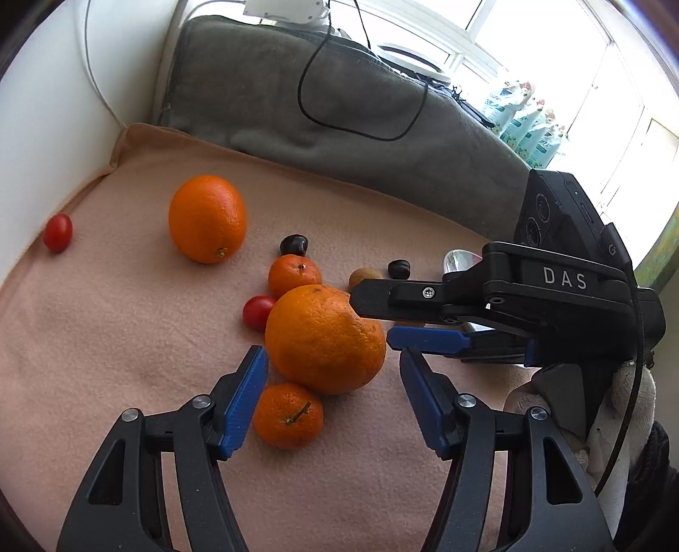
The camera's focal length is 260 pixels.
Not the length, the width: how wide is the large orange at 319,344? 65 mm or so.
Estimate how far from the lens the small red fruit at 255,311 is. Estimated at 163 mm.
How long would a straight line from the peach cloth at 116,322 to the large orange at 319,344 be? 133 mm or so.
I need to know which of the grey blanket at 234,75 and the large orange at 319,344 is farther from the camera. The grey blanket is more distant.
